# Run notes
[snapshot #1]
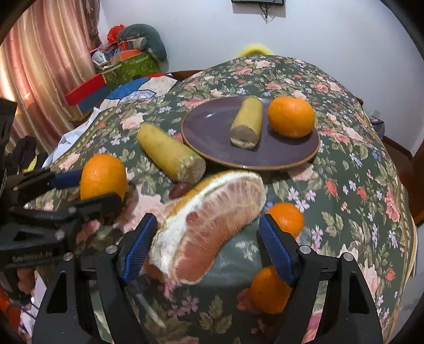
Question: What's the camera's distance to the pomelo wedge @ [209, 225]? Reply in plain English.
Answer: The pomelo wedge @ [209, 225] appears at a camera distance of 0.113 m.

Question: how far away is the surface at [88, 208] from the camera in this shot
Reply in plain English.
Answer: The depth of the surface at [88, 208] is 0.099 m.

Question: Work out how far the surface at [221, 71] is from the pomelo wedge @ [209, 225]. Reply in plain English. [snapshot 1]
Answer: The surface at [221, 71] and the pomelo wedge @ [209, 225] are 0.534 m apart.

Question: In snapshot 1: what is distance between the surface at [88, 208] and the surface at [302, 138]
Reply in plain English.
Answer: As the crow flies, the surface at [88, 208] to the surface at [302, 138] is 0.250 m.

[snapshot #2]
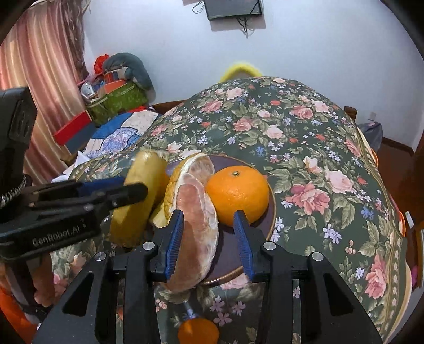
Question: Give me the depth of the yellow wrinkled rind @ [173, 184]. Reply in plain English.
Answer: The yellow wrinkled rind @ [173, 184] lies at roughly 0.156 m from the camera.

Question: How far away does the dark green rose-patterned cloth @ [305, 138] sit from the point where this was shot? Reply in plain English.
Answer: From the lens, the dark green rose-patterned cloth @ [305, 138] is about 0.275 m away.

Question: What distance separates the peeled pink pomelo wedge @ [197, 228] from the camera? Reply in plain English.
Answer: The peeled pink pomelo wedge @ [197, 228] appears at a camera distance of 0.133 m.

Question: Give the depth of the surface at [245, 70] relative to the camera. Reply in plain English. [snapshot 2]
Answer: The depth of the surface at [245, 70] is 1.069 m.

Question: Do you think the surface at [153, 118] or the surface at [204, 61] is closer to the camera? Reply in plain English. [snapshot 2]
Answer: Weighing the surface at [153, 118] against the surface at [204, 61] for camera distance, the nearer is the surface at [153, 118].

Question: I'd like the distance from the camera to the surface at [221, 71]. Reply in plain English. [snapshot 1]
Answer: From where the picture was taken, the surface at [221, 71] is about 0.475 m away.

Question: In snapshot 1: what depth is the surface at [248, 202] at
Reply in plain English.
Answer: The distance between the lens and the surface at [248, 202] is 0.133 m.

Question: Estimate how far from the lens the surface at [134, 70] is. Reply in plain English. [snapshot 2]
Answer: The camera's distance to the surface at [134, 70] comes out to 1.195 m.

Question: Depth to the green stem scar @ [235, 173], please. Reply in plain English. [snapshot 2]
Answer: The green stem scar @ [235, 173] appears at a camera distance of 0.157 m.

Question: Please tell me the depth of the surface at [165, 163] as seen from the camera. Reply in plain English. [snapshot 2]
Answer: The surface at [165, 163] has a depth from the camera of 0.165 m.

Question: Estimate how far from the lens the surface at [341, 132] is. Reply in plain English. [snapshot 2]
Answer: The camera's distance to the surface at [341, 132] comes out to 0.278 m.

